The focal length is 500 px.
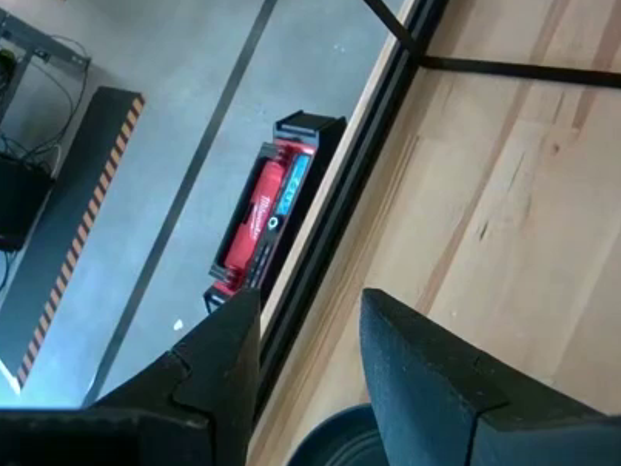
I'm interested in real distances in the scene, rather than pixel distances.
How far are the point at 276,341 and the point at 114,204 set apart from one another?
202.5 centimetres

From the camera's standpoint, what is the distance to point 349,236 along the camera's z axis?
0.431 metres

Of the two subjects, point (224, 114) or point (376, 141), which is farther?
point (224, 114)

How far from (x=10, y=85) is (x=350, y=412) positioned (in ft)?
10.040

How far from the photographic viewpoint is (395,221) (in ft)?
1.351

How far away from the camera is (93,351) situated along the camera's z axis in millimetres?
2038

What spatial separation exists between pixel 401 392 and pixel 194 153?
2.013 metres

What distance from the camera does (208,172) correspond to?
1.929 meters

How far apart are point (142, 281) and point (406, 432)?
79.92 inches

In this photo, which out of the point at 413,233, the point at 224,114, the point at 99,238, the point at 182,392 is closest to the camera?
the point at 182,392

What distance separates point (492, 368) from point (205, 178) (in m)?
1.920

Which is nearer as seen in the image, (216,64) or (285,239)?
(285,239)

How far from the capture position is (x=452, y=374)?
0.229 ft

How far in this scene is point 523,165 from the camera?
1.204 feet

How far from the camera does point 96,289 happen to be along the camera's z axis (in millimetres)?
2148

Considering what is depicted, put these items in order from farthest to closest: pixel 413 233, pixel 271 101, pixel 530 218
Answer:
pixel 271 101 → pixel 413 233 → pixel 530 218

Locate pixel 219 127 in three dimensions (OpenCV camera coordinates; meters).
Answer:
(-0.366, -0.422, 1.966)

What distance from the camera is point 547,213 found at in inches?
13.75

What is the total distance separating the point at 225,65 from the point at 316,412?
6.178 feet

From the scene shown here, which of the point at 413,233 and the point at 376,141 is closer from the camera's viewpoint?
the point at 413,233

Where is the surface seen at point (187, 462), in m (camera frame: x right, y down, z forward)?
(-0.011, 0.021, 0.045)

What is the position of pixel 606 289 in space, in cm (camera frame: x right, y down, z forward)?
(18.0, 3.4, 31.9)

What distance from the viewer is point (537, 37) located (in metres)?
0.387
